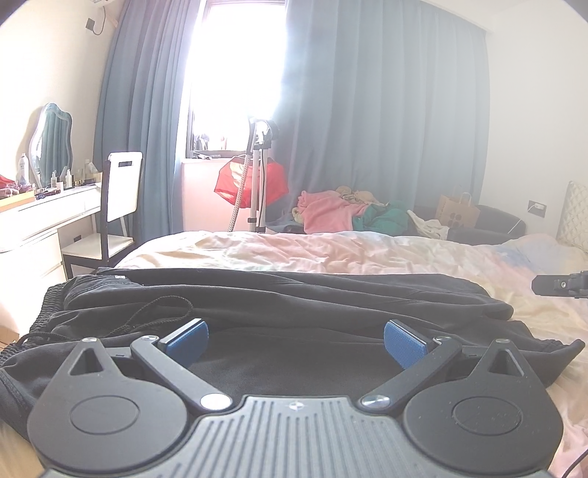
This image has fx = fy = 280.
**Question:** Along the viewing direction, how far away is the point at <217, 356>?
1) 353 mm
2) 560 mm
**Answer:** 1

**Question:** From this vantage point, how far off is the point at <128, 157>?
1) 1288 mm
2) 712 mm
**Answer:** 1

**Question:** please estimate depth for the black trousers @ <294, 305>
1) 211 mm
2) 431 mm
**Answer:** 2

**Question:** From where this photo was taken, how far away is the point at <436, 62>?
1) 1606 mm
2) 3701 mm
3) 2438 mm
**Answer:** 1

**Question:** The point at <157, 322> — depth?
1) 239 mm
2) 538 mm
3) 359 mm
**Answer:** 3

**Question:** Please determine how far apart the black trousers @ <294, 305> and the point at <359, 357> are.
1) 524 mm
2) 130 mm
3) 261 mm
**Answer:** 2

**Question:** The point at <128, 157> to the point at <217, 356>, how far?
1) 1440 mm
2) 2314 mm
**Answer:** 1

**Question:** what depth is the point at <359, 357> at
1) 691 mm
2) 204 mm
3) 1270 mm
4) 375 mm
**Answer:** 4

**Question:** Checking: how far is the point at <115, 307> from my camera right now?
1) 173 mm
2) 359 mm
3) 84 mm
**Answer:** 2

